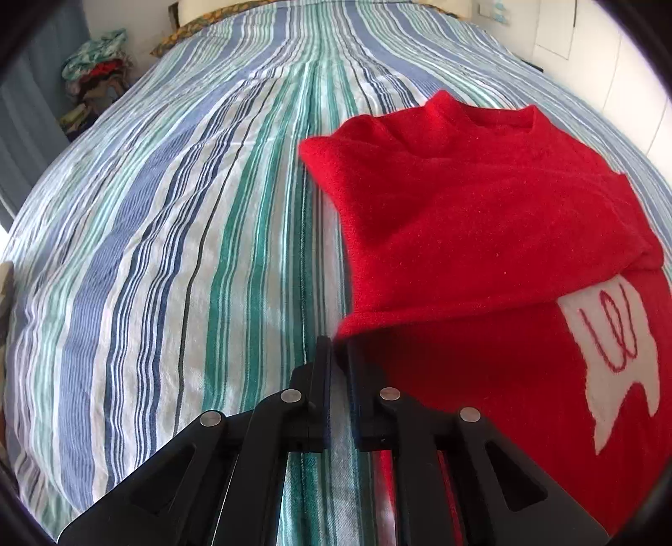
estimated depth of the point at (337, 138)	15.5 cm
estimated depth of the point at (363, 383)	8.0 cm
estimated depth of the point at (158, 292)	12.4 cm
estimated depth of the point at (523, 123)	19.1 cm
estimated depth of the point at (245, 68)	43.1 cm
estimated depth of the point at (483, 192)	13.9 cm
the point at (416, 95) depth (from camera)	23.6 cm
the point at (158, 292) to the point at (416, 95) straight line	31.4 cm
